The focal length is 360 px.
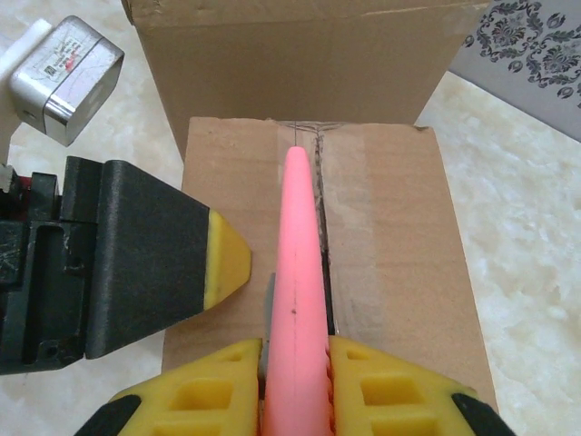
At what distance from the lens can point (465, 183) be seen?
0.380m

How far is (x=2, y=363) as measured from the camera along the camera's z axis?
0.096m

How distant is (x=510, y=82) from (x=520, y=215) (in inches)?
6.30

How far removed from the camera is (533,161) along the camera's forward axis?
1.314ft

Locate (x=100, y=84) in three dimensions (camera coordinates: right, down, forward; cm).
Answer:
(-7.7, -5.6, 14.3)

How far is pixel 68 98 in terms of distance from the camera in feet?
0.441

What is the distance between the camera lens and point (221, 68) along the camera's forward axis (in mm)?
235

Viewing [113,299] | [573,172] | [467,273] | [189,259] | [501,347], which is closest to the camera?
[113,299]

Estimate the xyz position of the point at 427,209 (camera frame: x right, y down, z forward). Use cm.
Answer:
(6.7, -0.6, 17.4)

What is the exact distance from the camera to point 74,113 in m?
0.138

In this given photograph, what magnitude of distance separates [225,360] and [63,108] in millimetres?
117

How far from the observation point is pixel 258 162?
6.92 inches

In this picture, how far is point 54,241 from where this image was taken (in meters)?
0.108

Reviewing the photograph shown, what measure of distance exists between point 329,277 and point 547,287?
0.304m

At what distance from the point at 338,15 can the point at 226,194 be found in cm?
13.7

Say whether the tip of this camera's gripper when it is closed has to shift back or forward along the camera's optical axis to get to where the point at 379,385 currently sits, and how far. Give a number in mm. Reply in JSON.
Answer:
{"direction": "back", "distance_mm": 21}

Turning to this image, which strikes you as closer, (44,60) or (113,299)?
(113,299)

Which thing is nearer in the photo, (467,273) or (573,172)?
(467,273)

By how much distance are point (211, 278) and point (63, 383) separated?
0.232 meters

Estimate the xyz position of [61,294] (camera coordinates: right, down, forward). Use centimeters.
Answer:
(-6.9, 2.2, 10.6)

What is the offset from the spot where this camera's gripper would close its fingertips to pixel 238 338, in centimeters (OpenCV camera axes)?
(-2.2, 1.2, 5.2)

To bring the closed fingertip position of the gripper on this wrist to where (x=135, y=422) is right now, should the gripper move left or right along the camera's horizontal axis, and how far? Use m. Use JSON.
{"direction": "left", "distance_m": 0.025}

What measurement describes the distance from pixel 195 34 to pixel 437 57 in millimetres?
182

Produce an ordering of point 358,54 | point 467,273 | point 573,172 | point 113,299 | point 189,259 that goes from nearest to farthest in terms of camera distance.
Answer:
point 113,299 < point 189,259 < point 467,273 < point 358,54 < point 573,172

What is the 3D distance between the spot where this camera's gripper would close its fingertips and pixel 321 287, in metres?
0.020

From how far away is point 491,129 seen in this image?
0.411 m

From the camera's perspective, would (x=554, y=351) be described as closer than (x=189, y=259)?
No
